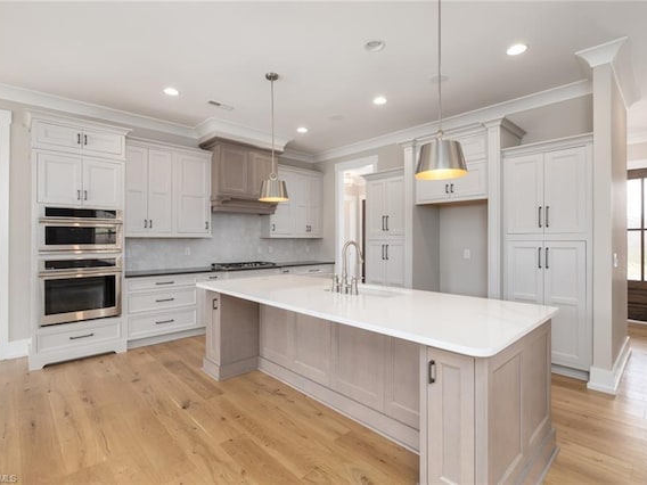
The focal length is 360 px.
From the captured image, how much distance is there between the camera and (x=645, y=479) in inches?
72.6

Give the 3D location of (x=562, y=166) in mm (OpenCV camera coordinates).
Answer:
(2195, -697, 3219)

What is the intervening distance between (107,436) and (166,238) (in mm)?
2956

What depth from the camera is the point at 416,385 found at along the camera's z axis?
208cm

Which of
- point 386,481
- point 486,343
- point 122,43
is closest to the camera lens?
point 486,343

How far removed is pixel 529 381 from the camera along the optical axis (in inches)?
72.8

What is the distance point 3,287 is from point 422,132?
5.21m

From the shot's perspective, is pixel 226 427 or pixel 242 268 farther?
pixel 242 268

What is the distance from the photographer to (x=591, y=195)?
304cm

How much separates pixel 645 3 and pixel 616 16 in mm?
157

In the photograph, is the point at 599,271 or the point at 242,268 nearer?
the point at 599,271

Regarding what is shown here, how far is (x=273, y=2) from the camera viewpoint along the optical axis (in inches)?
93.3

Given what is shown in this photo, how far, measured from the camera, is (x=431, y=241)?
4.66 meters

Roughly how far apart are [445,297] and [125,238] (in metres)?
3.94

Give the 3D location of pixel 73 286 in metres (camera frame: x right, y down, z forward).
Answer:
(-2.57, 0.45, 3.74)

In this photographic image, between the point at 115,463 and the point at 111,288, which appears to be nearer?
the point at 115,463

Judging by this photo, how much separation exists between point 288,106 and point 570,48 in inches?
110

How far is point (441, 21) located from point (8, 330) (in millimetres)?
4986

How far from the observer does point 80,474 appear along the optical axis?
1.97 meters

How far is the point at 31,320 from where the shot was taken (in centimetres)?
364

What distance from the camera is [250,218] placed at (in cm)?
579

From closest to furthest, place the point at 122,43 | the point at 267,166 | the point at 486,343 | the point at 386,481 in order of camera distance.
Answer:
1. the point at 486,343
2. the point at 386,481
3. the point at 122,43
4. the point at 267,166

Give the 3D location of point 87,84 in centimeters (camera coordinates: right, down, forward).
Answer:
(-239, -160, 367)
